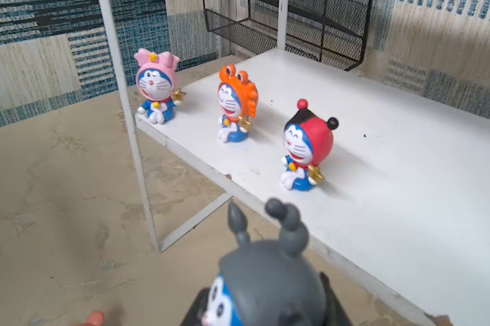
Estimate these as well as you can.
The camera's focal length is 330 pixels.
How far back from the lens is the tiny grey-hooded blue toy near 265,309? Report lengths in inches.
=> roughly 3 in
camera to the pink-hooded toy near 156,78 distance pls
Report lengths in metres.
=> roughly 0.24 m
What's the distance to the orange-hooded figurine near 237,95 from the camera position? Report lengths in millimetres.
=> roughly 217 mm
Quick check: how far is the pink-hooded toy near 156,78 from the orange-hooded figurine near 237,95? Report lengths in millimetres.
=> roughly 66 mm
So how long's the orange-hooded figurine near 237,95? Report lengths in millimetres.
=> roughly 47 mm
